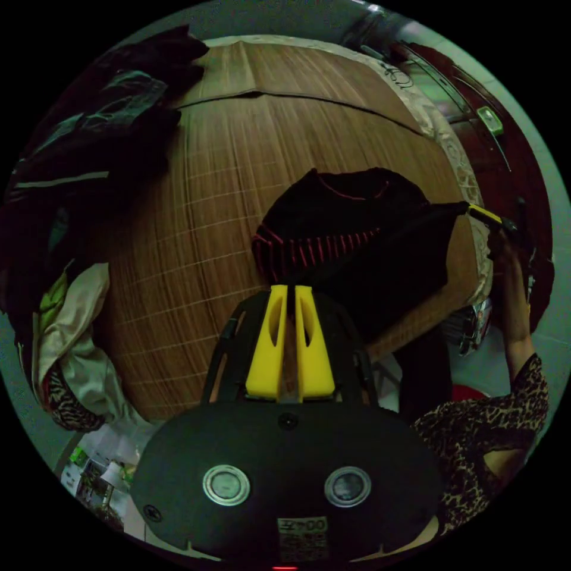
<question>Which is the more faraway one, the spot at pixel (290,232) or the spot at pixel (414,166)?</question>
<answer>The spot at pixel (414,166).</answer>
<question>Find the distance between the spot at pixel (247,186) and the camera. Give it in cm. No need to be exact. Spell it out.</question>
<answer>Twenty-nine centimetres.</answer>
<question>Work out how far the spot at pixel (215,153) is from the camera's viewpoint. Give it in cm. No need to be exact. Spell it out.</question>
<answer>Twenty-seven centimetres.</answer>
